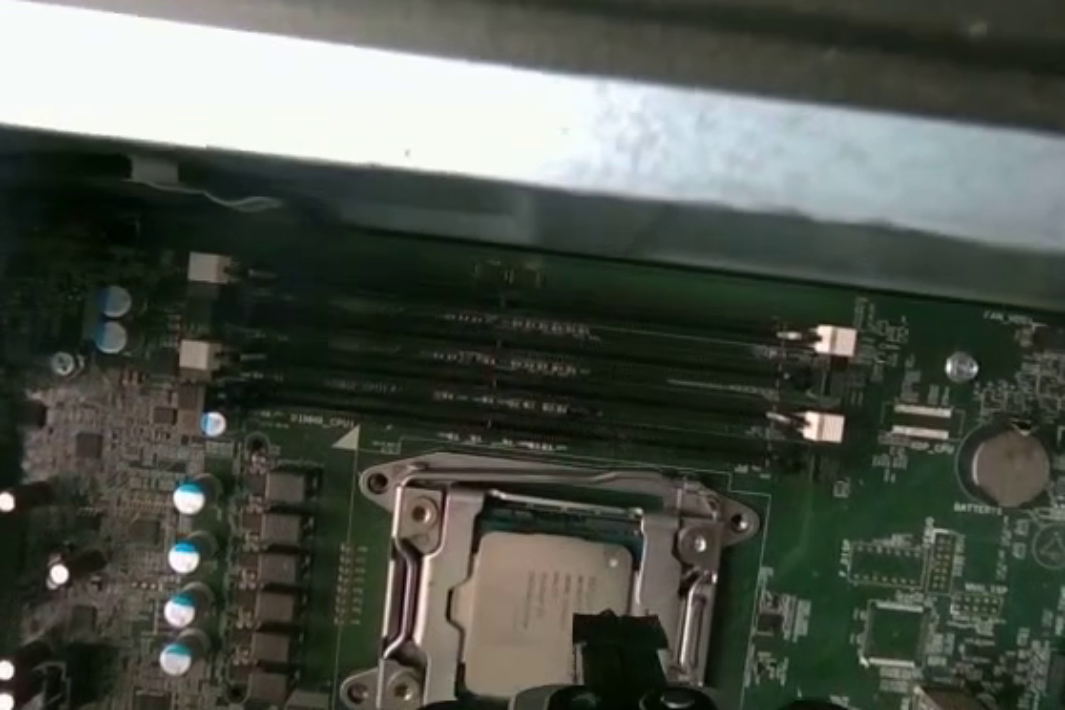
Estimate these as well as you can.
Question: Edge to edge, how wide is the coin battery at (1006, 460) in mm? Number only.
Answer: 21

